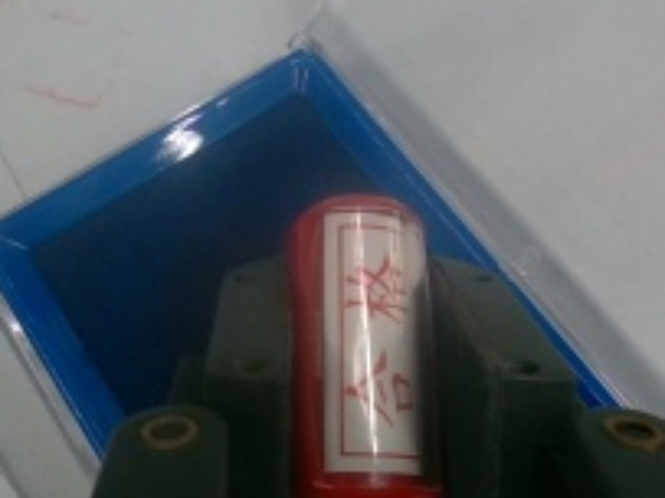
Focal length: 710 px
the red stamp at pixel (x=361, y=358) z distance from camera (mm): 83
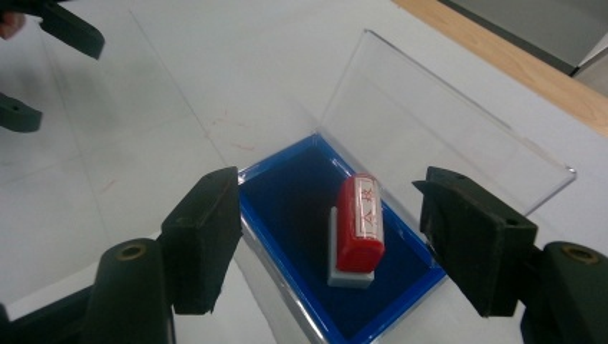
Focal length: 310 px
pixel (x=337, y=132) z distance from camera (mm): 266
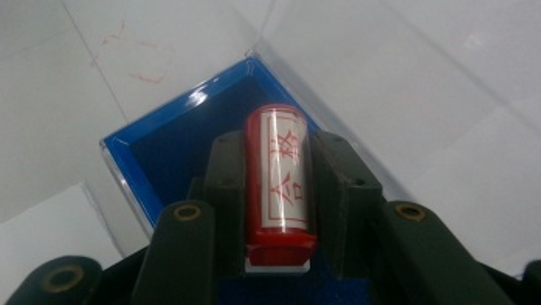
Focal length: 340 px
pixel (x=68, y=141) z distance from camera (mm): 161
